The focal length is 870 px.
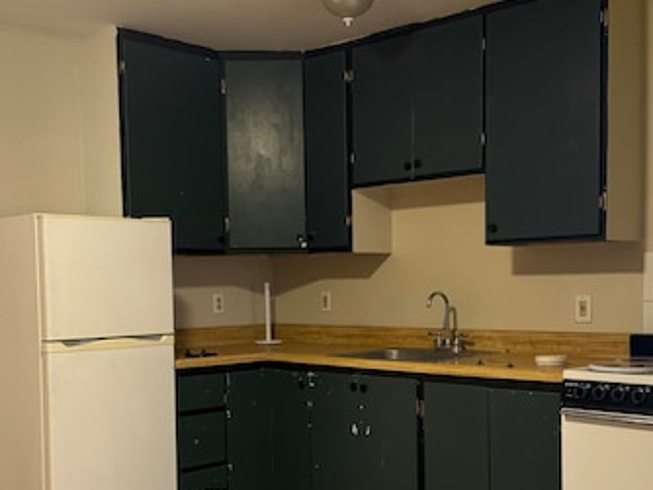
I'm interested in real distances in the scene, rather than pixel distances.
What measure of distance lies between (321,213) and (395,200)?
39 centimetres

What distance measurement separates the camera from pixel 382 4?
369 centimetres

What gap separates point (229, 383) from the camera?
12.9 ft

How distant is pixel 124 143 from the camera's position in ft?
12.7

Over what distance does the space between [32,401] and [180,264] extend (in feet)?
4.64

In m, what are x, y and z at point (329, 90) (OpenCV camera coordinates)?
(0.01, -0.74, 4.27)

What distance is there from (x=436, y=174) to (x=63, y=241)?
1596 millimetres

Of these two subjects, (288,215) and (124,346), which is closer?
(124,346)

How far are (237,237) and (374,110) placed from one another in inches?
35.5

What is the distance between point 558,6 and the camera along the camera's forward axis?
136 inches

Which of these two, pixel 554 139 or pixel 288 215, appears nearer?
pixel 554 139

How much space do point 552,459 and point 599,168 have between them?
3.60 ft

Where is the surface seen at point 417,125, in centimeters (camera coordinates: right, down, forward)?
(40, -52, 391)

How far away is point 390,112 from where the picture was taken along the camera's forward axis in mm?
4026

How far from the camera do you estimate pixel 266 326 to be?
4.78 m

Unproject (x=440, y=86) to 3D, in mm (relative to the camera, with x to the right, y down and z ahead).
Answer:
(489, -672, 3814)

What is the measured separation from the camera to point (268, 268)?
197 inches

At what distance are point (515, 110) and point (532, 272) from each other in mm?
743

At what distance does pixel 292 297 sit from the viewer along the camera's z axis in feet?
16.1

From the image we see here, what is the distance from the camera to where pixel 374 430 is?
143 inches
